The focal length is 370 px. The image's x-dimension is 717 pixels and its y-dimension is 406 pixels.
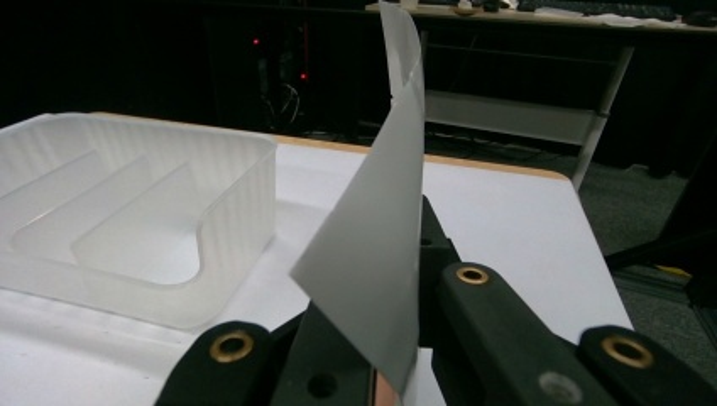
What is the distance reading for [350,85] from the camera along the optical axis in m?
1.687

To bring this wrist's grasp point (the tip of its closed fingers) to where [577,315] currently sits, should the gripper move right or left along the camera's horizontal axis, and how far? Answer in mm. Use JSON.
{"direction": "right", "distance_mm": 156}

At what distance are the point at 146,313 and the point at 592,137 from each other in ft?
5.354

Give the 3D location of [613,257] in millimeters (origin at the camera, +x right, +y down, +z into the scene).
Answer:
(807, 170, 1148)

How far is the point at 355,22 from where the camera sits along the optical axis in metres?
1.047

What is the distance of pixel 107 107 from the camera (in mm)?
1363

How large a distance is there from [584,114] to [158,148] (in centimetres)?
158.8

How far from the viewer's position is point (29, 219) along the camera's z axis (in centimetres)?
29.6

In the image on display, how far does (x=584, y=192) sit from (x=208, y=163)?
1738 mm

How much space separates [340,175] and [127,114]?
138.5cm

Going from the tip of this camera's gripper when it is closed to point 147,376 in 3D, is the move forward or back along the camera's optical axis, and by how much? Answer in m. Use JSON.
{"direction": "forward", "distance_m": 0.115}

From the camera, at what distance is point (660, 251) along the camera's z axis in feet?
3.488

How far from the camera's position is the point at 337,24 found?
3.505 feet

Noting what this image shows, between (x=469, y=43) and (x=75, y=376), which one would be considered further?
(x=469, y=43)

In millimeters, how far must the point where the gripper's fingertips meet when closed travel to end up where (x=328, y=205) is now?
274

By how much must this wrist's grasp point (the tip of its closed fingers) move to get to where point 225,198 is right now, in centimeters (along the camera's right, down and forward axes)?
(-9.2, -1.2, 12.1)

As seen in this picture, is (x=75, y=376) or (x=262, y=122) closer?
(x=75, y=376)

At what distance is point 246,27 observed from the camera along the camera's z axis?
144.1 cm

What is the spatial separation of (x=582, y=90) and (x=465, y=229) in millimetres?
1591

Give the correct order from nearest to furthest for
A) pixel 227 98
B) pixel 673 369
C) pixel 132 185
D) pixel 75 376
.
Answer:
1. pixel 673 369
2. pixel 75 376
3. pixel 132 185
4. pixel 227 98

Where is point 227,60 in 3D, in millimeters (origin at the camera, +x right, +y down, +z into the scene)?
(-532, -592, 1502)

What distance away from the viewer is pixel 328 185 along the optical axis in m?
0.419

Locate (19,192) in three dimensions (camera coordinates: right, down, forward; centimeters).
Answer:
(-26.7, -1.0, 28.8)

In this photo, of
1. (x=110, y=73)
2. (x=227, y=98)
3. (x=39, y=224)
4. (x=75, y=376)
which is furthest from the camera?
(x=227, y=98)

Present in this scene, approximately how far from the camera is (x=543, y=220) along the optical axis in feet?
1.211

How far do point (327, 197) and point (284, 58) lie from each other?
1.700m
